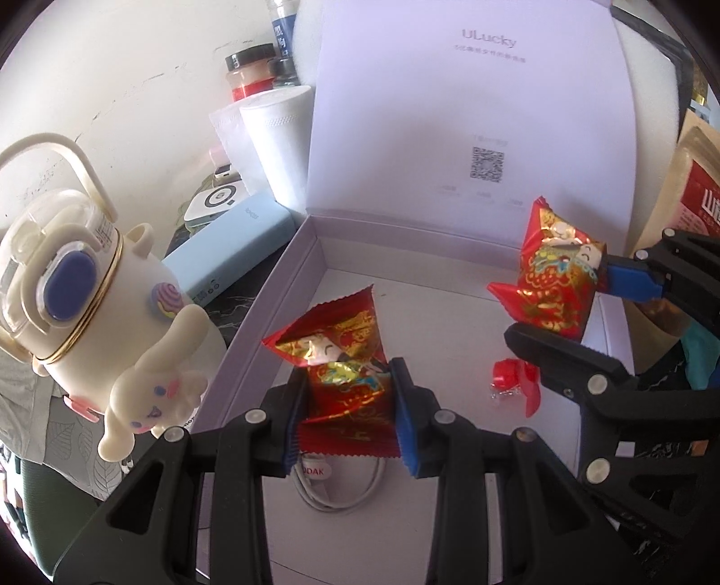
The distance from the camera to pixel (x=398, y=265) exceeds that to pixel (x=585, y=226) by 7.1cm.
